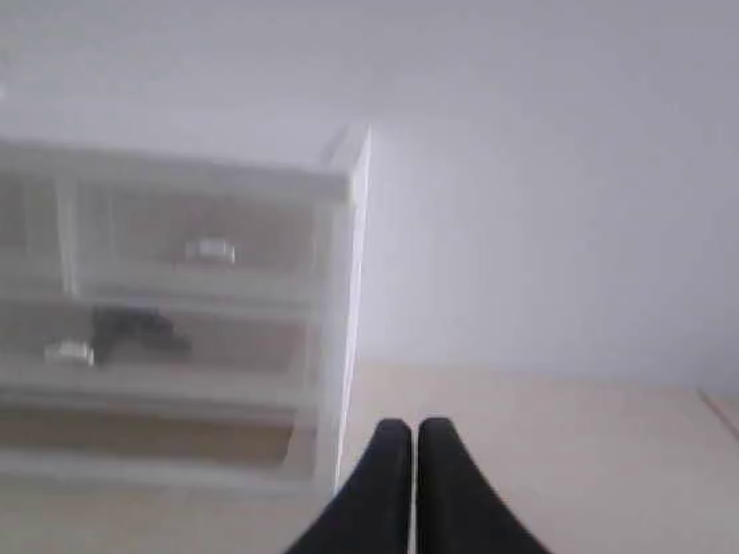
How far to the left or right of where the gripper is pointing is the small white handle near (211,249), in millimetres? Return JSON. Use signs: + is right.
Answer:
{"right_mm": -140}
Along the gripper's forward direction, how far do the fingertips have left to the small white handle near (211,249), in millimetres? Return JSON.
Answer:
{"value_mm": 327}
